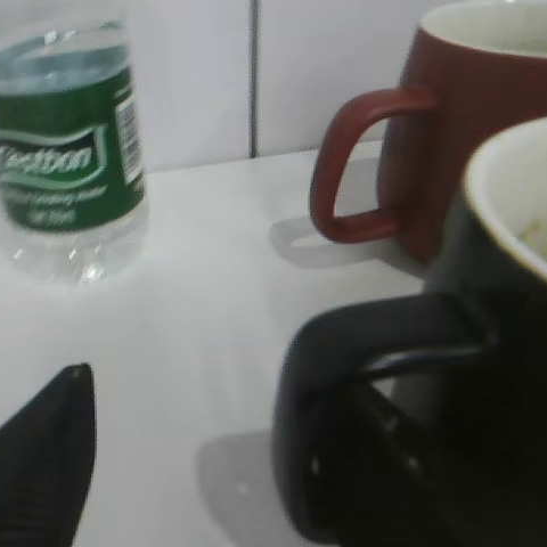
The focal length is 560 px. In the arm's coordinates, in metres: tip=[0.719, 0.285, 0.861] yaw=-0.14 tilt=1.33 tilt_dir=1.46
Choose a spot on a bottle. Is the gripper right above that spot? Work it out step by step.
Bottle: pixel (47, 62)
Going straight down, the gripper lands at: (213, 500)
Error right in the picture: about -0.043 m
Error up in the picture: about 0.096 m
Picture right, in the arm's axes = (cos(yaw), sin(yaw)) = (cos(-0.14), sin(-0.14)) = (0.990, -0.140)
Picture up, in the arm's axes = (-sin(yaw), cos(yaw)) = (0.140, 0.990)
Move = error right * picture right + error up * picture up = -0.043 * (0.990, -0.140) + 0.096 * (0.140, 0.990) = (-0.029, 0.101) m
Goal = tip + move = (0.719, 0.285) + (-0.029, 0.101) = (0.690, 0.386) m
Length of the move = sqrt((-0.029)^2 + 0.101^2) = 0.105 m
Lined up (within 0.02 m)? 0.105 >= 0.02, so no
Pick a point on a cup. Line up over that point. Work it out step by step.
Cup: pixel (478, 79)
Going straight down, the gripper lands at: (213, 500)
Error right in the picture: about 0.085 m
Error up in the picture: about 0.090 m
Picture right, in the arm's axes = (cos(yaw), sin(yaw)) = (cos(-0.14), sin(-0.14)) = (0.990, -0.140)
Picture up, in the arm's axes = (-sin(yaw), cos(yaw)) = (0.140, 0.990)
Move = error right * picture right + error up * picture up = 0.085 * (0.990, -0.140) + 0.090 * (0.140, 0.990) = (0.097, 0.077) m
Goal = tip + move = (0.719, 0.285) + (0.097, 0.077) = (0.816, 0.362) m
Length of the move = sqrt(0.097^2 + 0.077^2) = 0.124 m
Lined up to begin with (within 0.02 m)? 0.124 >= 0.02, so no
